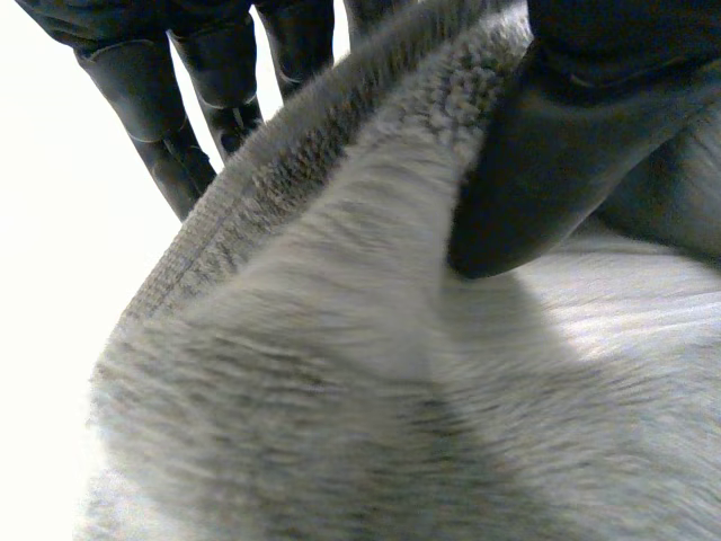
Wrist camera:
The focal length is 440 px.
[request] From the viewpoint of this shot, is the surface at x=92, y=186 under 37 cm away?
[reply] No
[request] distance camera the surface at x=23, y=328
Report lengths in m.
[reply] The surface at x=23, y=328 sits about 0.401 m away.
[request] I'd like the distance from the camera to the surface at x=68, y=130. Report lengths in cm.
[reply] Its depth is about 46.3 cm.
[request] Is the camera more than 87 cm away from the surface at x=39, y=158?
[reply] No
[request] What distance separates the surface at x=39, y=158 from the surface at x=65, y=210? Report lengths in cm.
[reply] approx 5.7 cm
